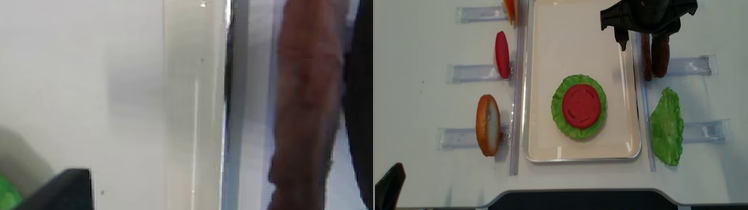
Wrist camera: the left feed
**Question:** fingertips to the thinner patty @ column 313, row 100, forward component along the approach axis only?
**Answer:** approx. 1.1 cm

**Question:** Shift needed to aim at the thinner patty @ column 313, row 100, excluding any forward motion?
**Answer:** 2.0 cm to the right / 2.1 cm up

